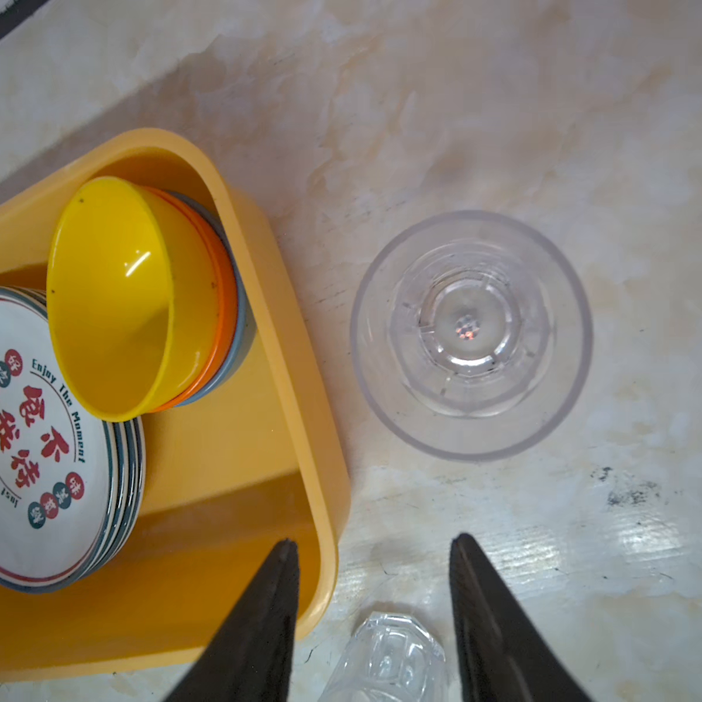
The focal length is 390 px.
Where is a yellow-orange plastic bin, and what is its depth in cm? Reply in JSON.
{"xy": [245, 466], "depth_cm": 27.0}
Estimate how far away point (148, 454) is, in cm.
29.0
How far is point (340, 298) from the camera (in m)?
0.245
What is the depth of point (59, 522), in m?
0.284
